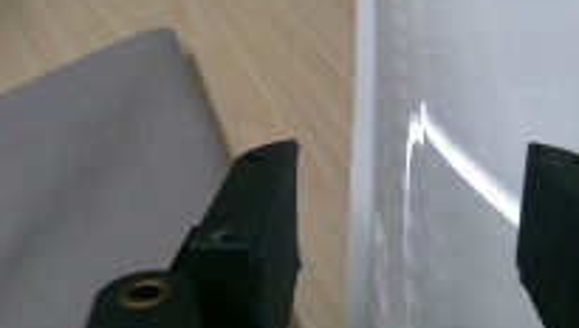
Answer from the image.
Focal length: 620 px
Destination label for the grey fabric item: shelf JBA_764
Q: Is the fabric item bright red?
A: No, it's grey.
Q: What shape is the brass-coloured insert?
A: It is a round ring.
Q: What depth would a depth sensor at the camera report for the surface at (447, 151)?
A: approximately 23.0 centimetres
Q: Depth reading at the spot near (365, 89)?
A: approximately 15.4 centimetres
Q: Which is further off, the surface at (464, 264) or the surface at (269, 117)?
A: the surface at (269, 117)
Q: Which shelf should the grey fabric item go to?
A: It should go to shelf JBA_764.
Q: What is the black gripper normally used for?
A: It is used for grasping and holding objects.
Q: How far into the scene is the surface at (529, 247), counting from the camera?
A: approximately 9.4 centimetres
